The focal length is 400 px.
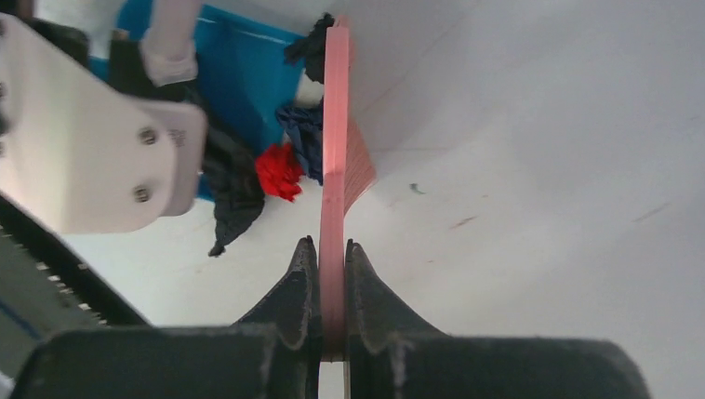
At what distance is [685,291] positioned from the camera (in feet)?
1.09

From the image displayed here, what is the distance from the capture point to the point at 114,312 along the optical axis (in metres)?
0.34

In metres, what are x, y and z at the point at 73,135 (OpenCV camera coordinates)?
(-0.082, -0.019, 0.114)

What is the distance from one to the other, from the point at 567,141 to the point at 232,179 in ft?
0.78

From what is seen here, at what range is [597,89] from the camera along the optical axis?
0.887ft

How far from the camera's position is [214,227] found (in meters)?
0.30

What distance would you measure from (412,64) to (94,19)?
8.05 inches

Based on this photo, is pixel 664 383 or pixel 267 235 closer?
pixel 267 235

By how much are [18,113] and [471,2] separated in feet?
0.78

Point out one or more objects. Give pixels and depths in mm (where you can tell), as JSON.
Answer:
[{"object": "dark blue scrap", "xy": [304, 133], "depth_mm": 265}, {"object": "pink brush", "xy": [336, 119]}, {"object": "red scrap", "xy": [277, 170], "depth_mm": 276}, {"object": "black scrap", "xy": [231, 203], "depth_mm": 284}]

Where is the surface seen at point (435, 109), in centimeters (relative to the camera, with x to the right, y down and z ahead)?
(5.6, -6.1, 27.3)

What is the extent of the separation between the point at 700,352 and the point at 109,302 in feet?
1.69

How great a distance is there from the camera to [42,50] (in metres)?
0.12

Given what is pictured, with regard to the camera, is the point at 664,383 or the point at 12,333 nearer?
the point at 12,333

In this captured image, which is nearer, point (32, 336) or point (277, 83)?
point (277, 83)

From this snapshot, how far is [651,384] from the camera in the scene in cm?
37.2

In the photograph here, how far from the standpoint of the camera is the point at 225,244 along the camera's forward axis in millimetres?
301

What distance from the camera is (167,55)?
114 millimetres
